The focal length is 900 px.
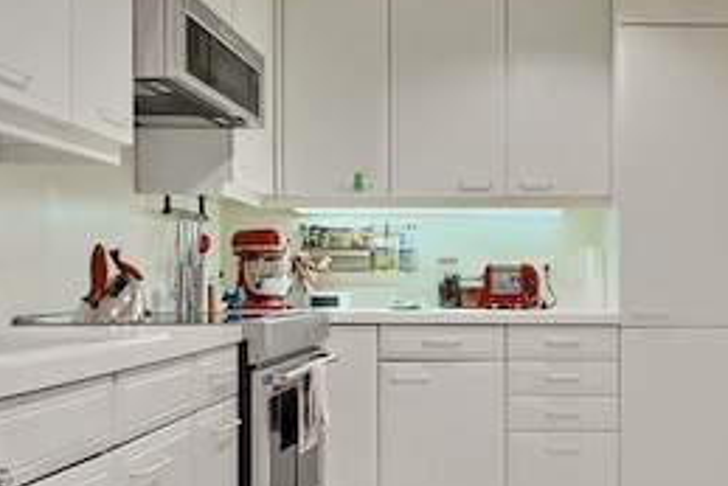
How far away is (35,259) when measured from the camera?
8.90 feet

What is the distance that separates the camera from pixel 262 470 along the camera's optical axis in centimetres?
263

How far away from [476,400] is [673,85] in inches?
60.3

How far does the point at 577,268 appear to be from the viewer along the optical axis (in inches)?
161

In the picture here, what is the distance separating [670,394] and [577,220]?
996 mm

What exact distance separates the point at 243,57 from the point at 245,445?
4.33 feet

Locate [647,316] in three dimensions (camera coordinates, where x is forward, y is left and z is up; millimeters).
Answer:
(3523, -1162, -299)

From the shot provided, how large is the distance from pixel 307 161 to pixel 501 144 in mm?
857

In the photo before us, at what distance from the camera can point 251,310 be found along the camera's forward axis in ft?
11.1

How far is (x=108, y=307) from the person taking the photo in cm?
269

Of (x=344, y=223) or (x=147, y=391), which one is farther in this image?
(x=344, y=223)

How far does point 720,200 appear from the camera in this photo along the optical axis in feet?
11.5

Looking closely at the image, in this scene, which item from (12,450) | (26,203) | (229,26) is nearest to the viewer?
(12,450)

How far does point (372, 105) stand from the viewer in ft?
13.3

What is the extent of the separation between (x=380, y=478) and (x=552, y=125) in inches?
66.2

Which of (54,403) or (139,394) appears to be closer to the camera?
(54,403)

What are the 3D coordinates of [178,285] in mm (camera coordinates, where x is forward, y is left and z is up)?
(3374, 634, -158)

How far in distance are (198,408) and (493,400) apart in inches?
64.2

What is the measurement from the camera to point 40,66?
7.31 ft

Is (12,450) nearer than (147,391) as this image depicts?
Yes

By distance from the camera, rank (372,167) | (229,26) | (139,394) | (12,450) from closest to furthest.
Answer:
1. (12,450)
2. (139,394)
3. (229,26)
4. (372,167)

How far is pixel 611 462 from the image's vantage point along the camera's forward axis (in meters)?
3.51

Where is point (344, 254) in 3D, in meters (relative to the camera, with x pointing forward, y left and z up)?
(4.32, 0.07, -0.06)
